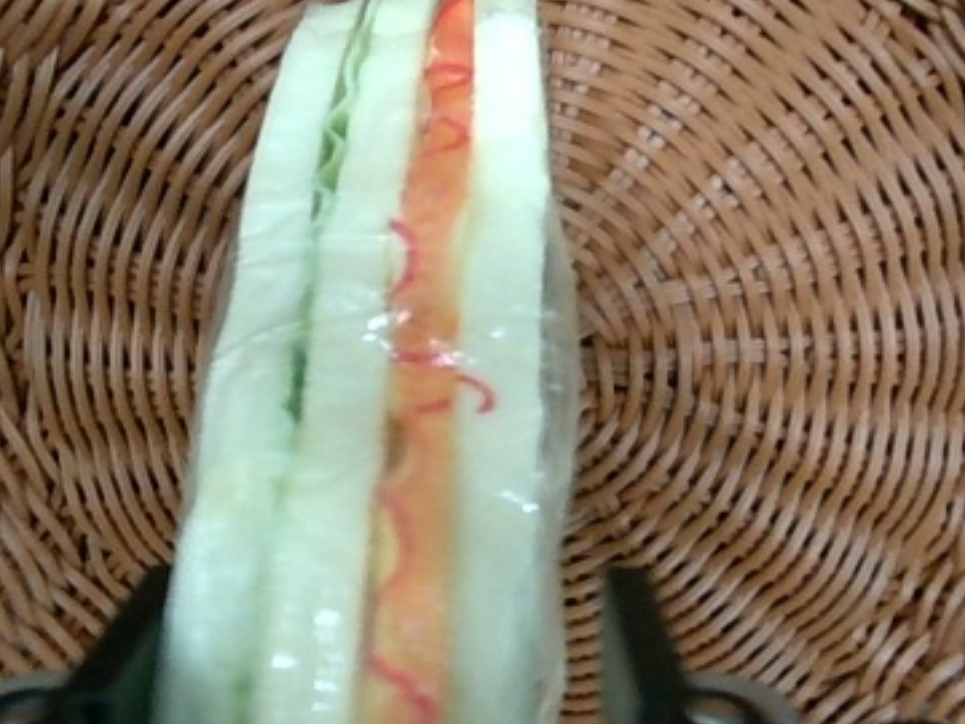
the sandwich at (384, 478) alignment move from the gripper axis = 0.001 metres left; 0.029 metres up
